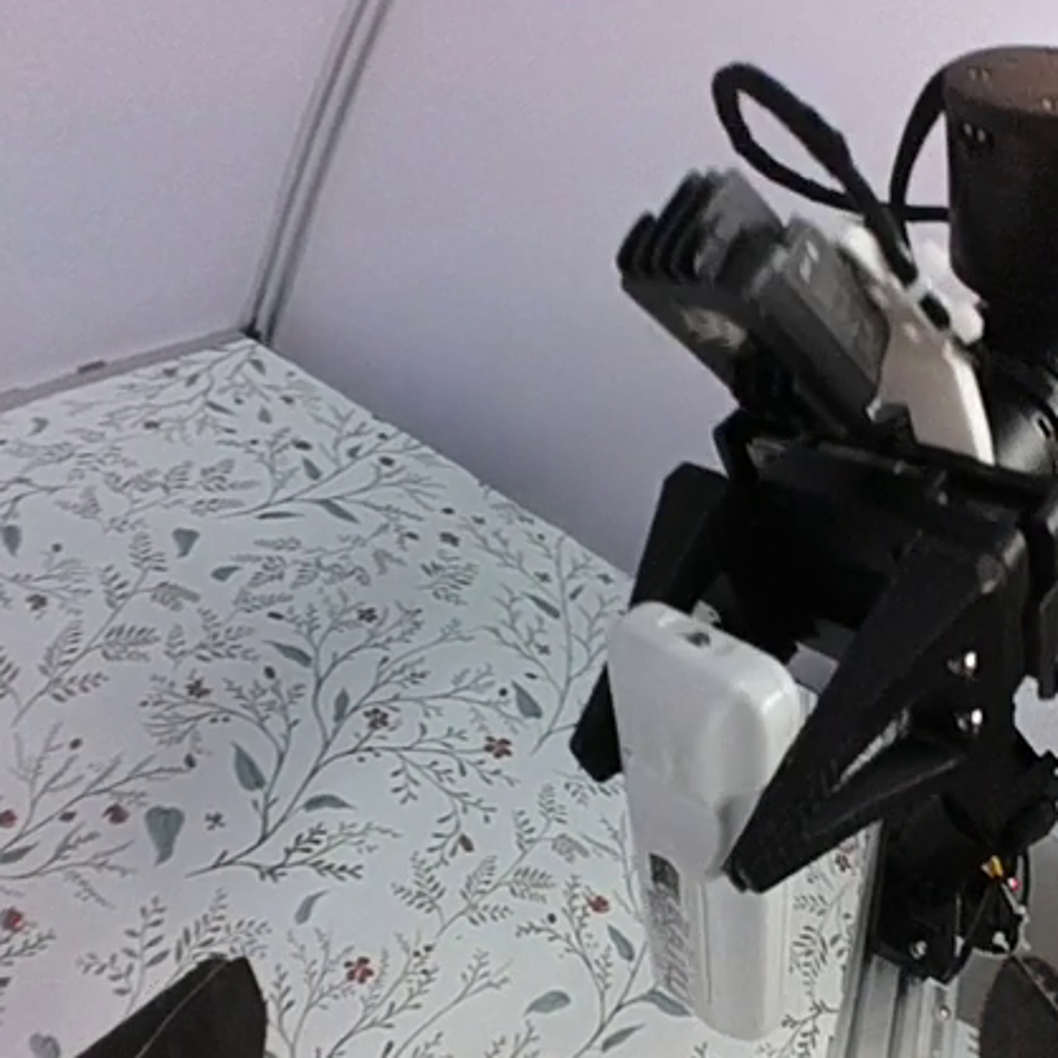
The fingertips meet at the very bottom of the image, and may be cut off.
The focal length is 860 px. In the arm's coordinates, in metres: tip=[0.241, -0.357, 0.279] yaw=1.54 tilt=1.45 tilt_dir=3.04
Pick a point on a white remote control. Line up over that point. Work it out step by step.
White remote control: pixel (709, 707)
Where the gripper would land: below the picture
Offset right in the picture ≈ 0.023 m
Offset up in the picture ≈ 0.076 m
Picture right, in the arm's axes = (cos(yaw), sin(yaw)) = (cos(1.54), sin(1.54)) = (0.031, 1.000)
Picture up, in the arm's axes = (-sin(yaw), cos(yaw)) = (-1.000, 0.031)
Move = offset right · picture right + offset up · picture up = 0.023 · (0.031, 1.000) + 0.076 · (-1.000, 0.031) = (-0.075, 0.025) m
New position = tip + move = (0.241, -0.357) + (-0.075, 0.025) = (0.166, -0.332) m
Length of the move = √((-0.075)² + 0.025²) = 0.079 m
Already lined up (within 0.02 m)? 0.079 ≥ 0.02, so no
